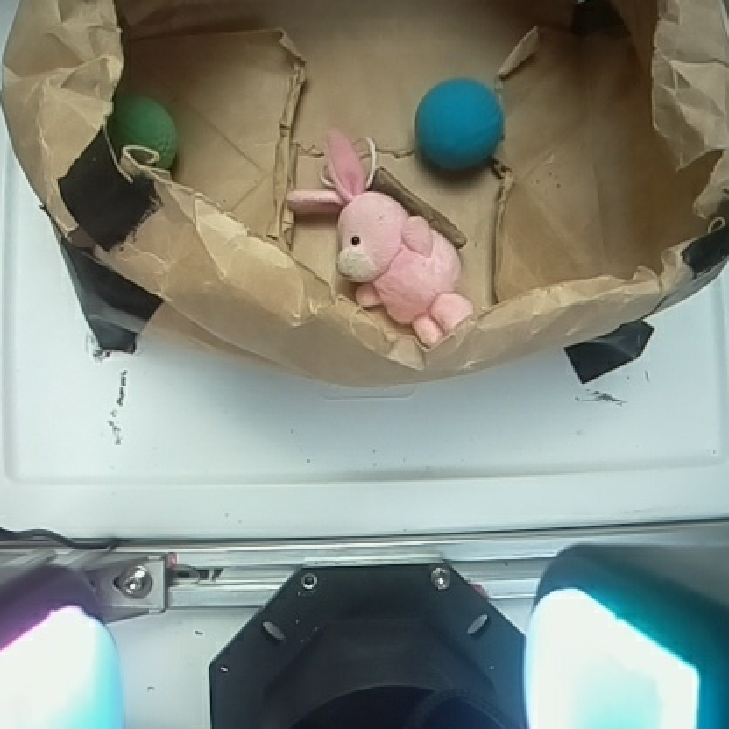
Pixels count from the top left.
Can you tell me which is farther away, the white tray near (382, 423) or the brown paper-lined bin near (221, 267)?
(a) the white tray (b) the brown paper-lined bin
a
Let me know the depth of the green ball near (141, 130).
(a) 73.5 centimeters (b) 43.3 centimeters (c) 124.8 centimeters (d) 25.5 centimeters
d
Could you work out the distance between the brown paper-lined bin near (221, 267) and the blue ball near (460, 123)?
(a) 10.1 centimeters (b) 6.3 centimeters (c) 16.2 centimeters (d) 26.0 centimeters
c
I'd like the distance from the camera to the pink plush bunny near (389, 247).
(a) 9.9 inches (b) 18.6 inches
a
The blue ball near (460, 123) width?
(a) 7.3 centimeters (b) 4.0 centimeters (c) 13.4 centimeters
b
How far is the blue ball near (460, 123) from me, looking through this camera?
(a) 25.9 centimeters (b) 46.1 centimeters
a
